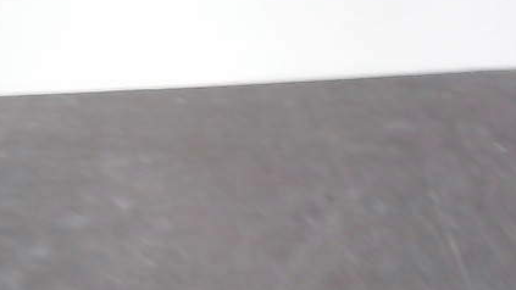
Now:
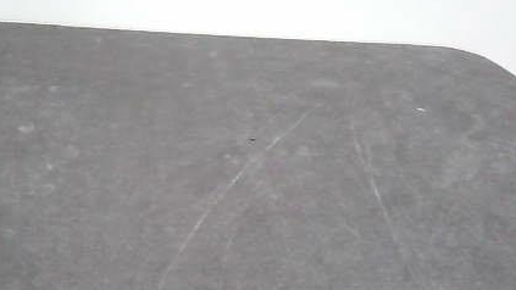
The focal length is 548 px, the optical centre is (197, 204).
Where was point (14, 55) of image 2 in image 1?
[107, 126]
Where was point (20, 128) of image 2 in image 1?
[118, 202]
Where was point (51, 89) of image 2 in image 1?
[142, 159]
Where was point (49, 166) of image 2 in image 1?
[146, 239]
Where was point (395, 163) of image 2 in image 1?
[473, 213]
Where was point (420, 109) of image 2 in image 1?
[499, 147]
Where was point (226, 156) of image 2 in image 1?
[304, 218]
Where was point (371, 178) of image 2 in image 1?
[448, 232]
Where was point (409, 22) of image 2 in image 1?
[486, 50]
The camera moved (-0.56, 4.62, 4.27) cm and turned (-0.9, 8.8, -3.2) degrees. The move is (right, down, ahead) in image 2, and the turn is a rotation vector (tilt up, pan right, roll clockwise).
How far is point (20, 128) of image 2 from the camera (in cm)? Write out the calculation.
In image 1: (118, 202)
Lens distortion: small
Without the rotation = (118, 202) rotated by (0.9, -8.8, 3.2) degrees = (30, 186)
Shift in y = 186 - 128 = 58 px
Pixels from centre = 186 - 204 = -18 px
Depth = (focal length · move down - pixels from centre · move ahead) / shift = (548 · 4.62 - (-18) · 4.27) / 58 = (2531.76 - (-76.86)) / 58 = 2608.62 / 58 = 45.0 cm
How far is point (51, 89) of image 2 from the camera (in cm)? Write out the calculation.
In image 1: (142, 159)
Lens distortion: small
Without the rotation = (142, 159) rotated by (0.9, -8.8, 3.2) degrees = (58, 143)
Shift in y = 143 - 89 = 54 px
Pixels from centre = 143 - 204 = -61 px
Depth = (focal length · move down - pixels from centre · move ahead) / shift = (548 · 4.62 - (-61) · 4.27) / 54 = (2531.76 - (-260.47)) / 54 = 2792.23 / 54 = 51.7 cm
